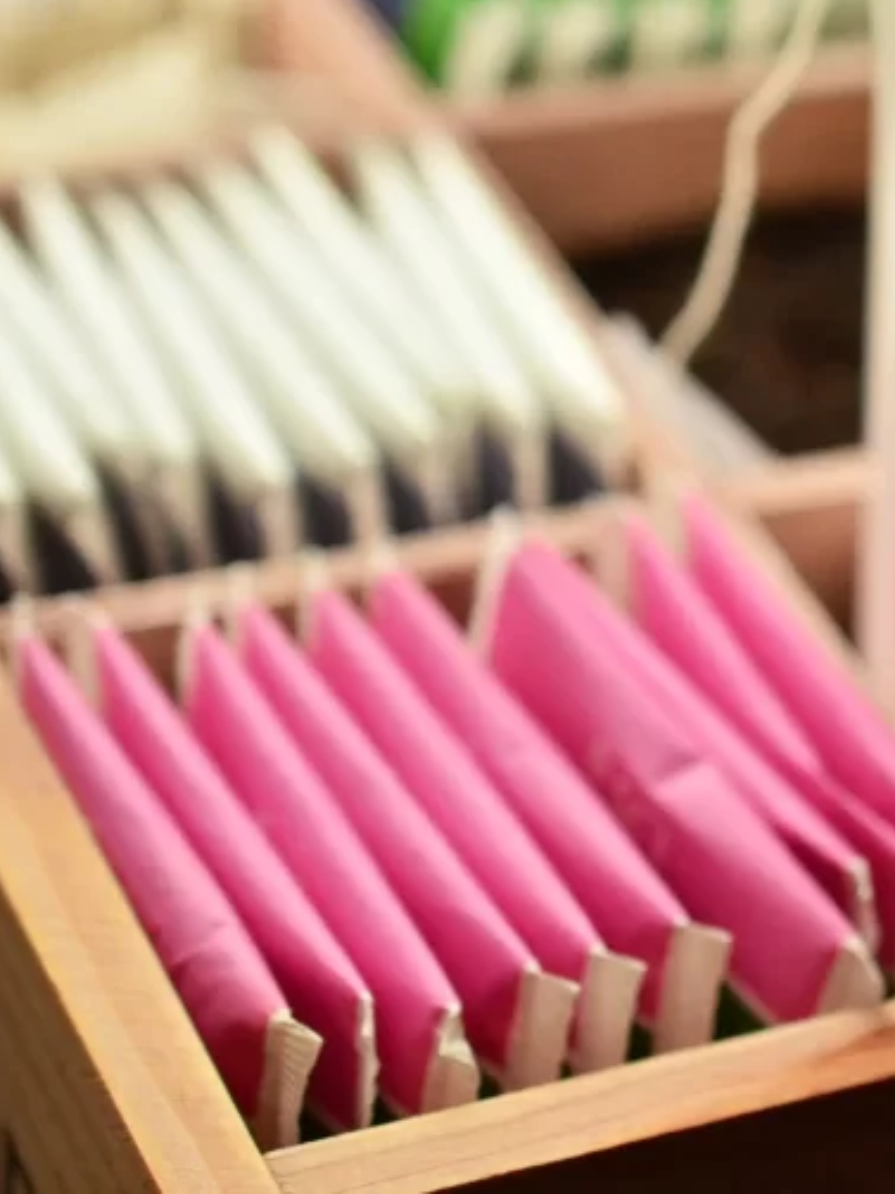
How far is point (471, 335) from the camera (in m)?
0.813
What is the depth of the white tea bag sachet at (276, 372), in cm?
79.4
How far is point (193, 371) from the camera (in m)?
0.786
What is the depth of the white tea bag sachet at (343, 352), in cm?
80.0
